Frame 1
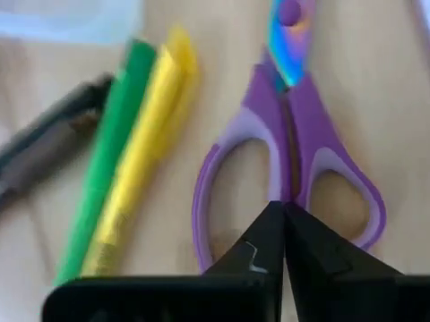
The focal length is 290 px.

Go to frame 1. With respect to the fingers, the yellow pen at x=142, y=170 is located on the left.
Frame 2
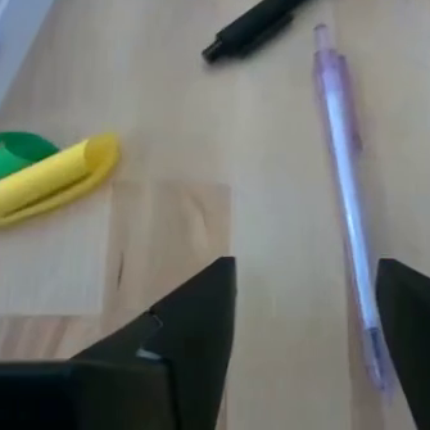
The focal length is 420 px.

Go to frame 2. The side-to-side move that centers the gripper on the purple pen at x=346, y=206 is 2.1 centimeters to the right.
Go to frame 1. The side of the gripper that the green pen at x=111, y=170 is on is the left.
